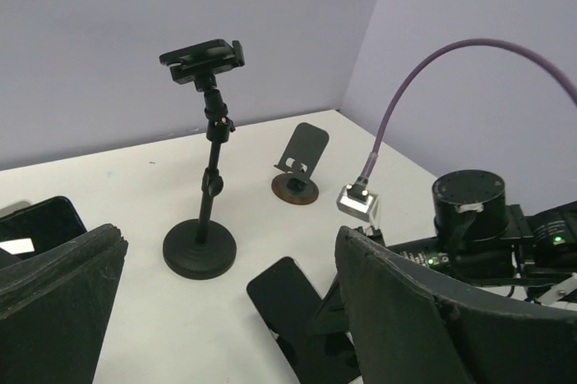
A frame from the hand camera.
If the camera pans left, will the phone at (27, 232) drift toward the middle of the frame?
yes
To grab the black stand at (199, 240), should the gripper move toward the left or right side of the image?
left
To blur out the part of the black stand at (199, 240) for privacy, which half of the image can stay sharp, left or right?
right
